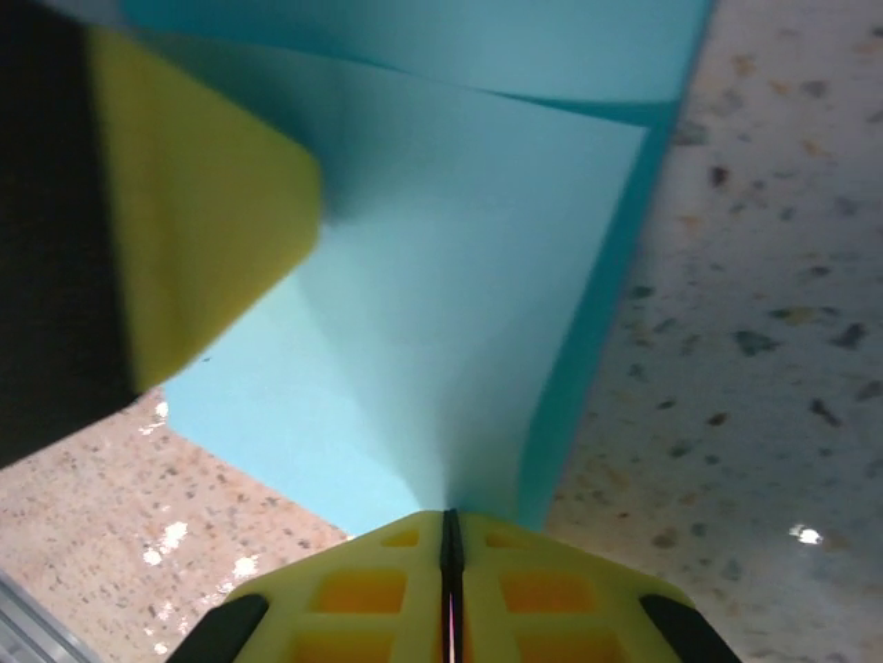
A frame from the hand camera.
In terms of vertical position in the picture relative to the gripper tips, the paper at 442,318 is further up.
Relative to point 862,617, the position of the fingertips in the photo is higher.
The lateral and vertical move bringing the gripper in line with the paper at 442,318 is 0.2 cm to the left and 3.6 cm up.
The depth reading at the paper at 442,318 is 8.8 cm.
